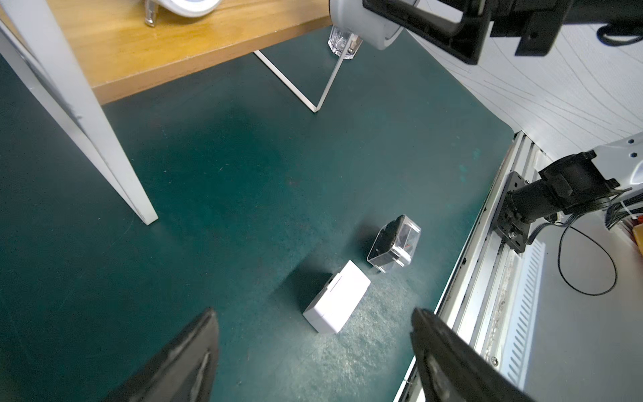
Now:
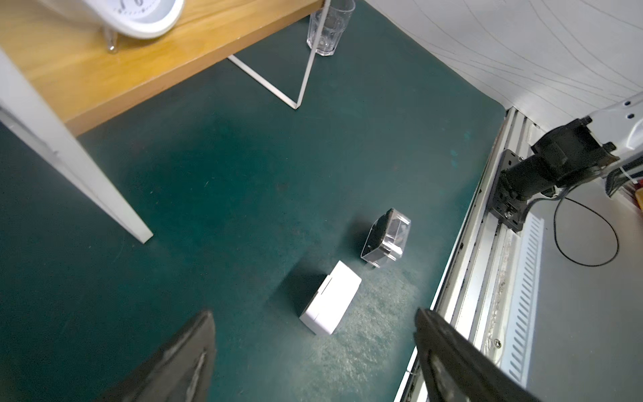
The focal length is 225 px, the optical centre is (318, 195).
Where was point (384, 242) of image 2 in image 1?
[394, 247]
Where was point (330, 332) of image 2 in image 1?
[335, 331]
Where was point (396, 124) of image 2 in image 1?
[408, 134]
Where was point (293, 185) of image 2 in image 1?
[305, 181]
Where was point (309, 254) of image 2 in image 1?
[316, 251]
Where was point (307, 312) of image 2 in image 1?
[315, 308]
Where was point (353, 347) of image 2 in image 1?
[354, 349]
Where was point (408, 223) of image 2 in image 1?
[418, 231]
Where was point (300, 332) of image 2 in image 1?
[302, 328]
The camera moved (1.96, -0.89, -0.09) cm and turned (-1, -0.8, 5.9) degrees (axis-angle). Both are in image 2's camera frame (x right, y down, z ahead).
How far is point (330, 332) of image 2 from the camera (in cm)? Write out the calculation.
Same point in image 1: (335, 331)
Lens distortion: small, but non-square pixels can throw off triangulation
Depth: about 20.5 cm
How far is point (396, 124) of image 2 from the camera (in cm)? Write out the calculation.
Same point in image 1: (408, 134)
Lens distortion: small
Without the rotation = (408, 134) rotated by (1, 0.8, -5.9) degrees = (405, 120)
Shift in x = 405 - 396 = 9 px, too small to triangulate
Depth: about 45.2 cm
